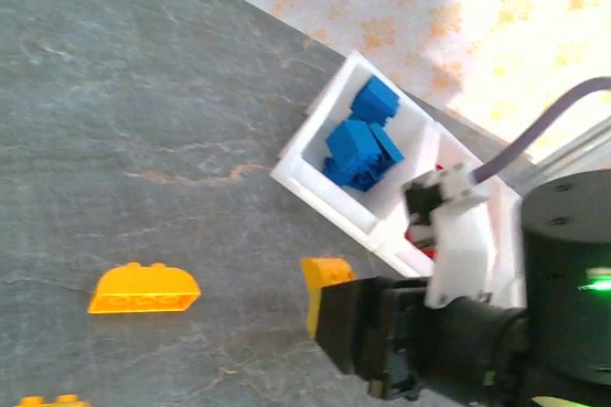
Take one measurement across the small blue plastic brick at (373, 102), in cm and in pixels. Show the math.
Physical size ≈ 4.2 cm
Edge pixels: (359, 90), (390, 116)
Apparent size = √((390 − 359)² + (116 − 90)²) = 40 px
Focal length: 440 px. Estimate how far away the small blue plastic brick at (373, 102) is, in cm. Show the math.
Distance = focal length × physical size ÷ apparent size = 440 × 4.2 ÷ 40 = 46.2 cm
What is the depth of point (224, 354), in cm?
31.2
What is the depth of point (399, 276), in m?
0.459
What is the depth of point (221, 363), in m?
0.308
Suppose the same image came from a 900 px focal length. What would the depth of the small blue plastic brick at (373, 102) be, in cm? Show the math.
Distance = focal length × physical size ÷ apparent size = 900 × 4.2 ÷ 40 = 94.5 cm
